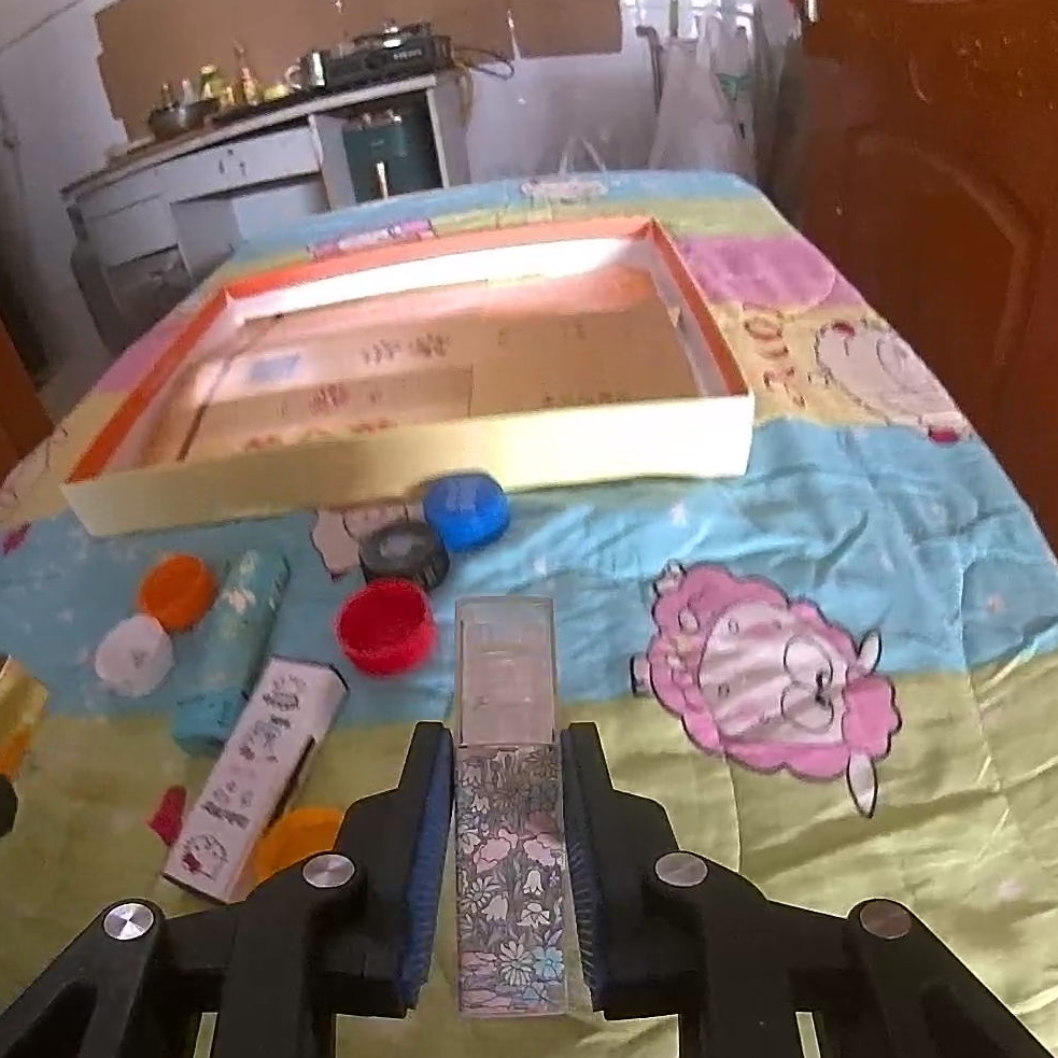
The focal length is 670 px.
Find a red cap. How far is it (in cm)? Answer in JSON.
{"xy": [382, 628], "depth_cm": 20.6}
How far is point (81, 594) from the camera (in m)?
0.25
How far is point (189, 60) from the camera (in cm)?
157.5
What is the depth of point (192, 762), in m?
0.19
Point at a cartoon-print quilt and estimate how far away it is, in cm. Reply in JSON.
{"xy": [843, 657], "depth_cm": 18.1}
